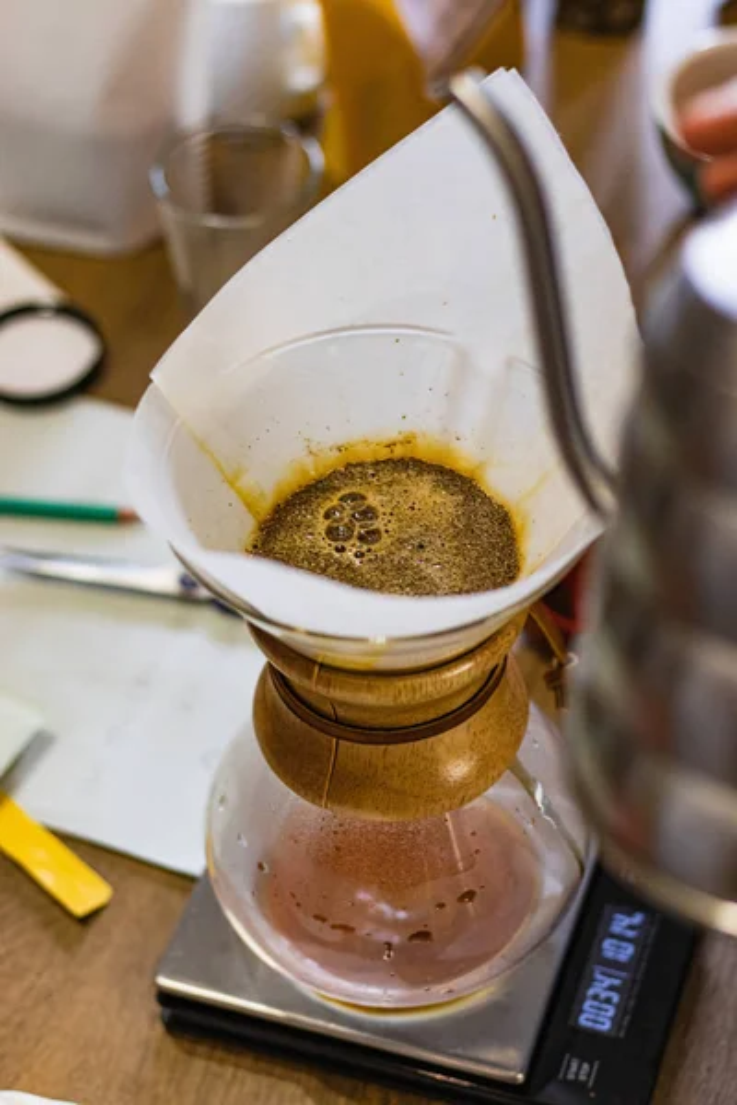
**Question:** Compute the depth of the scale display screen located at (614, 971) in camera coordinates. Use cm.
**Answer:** 65.3 centimeters

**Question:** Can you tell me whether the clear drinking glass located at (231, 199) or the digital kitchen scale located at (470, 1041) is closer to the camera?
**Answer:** the digital kitchen scale

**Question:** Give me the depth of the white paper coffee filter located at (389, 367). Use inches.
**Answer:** 24.4 inches

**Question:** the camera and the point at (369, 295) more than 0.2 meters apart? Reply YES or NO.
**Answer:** YES

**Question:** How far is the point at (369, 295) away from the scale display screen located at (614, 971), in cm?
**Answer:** 22.6 centimeters

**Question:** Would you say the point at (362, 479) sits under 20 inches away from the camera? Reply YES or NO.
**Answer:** NO

